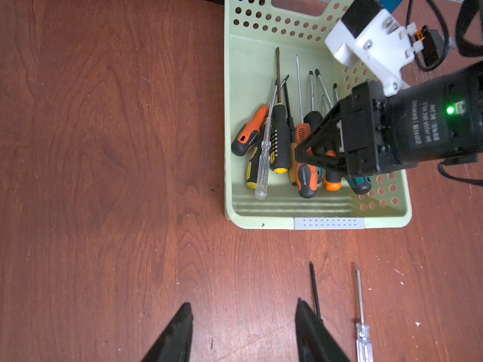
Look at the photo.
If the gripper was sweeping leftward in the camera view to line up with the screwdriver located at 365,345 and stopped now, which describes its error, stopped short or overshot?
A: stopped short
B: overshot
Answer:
B
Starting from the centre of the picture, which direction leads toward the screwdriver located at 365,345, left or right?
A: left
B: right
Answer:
B
